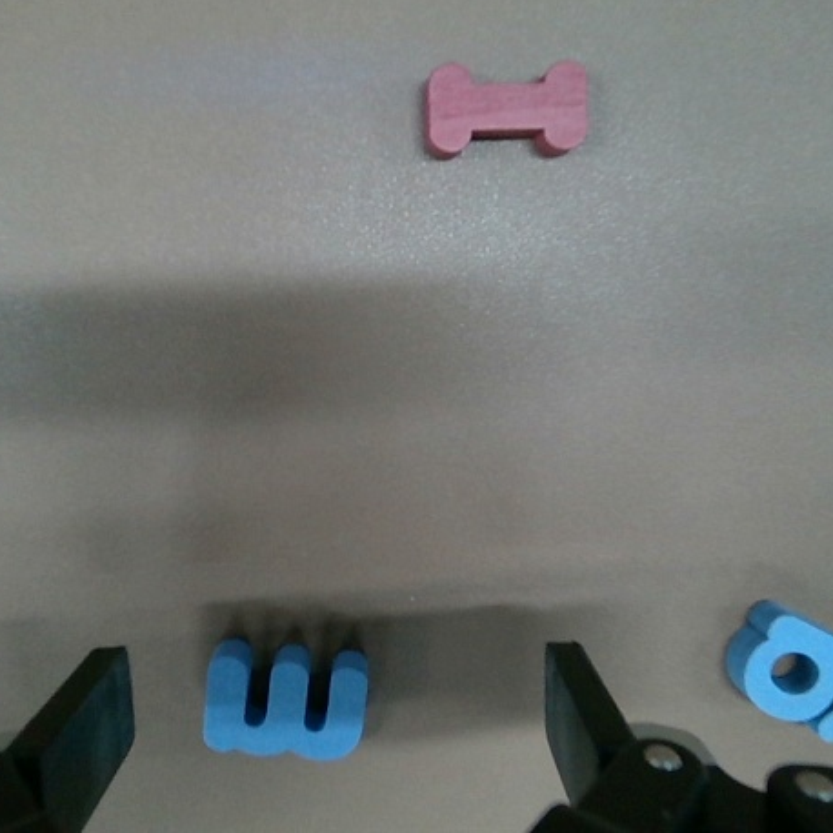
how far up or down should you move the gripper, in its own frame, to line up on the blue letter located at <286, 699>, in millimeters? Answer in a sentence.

In the wrist camera image, the vertical offset of the blue letter located at <286, 699> from the gripper's pointing line is 6 millimeters down.

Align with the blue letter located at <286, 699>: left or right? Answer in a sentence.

With the gripper as reference, the blue letter located at <286, 699> sits to the left.

